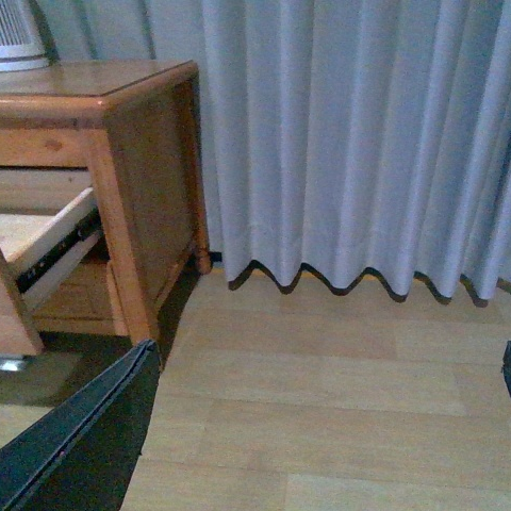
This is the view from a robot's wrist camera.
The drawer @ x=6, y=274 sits 0.405 meters from the camera.
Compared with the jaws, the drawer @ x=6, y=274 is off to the left.
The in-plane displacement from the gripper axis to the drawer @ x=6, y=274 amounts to 0.286 meters to the left and 0.145 meters down.
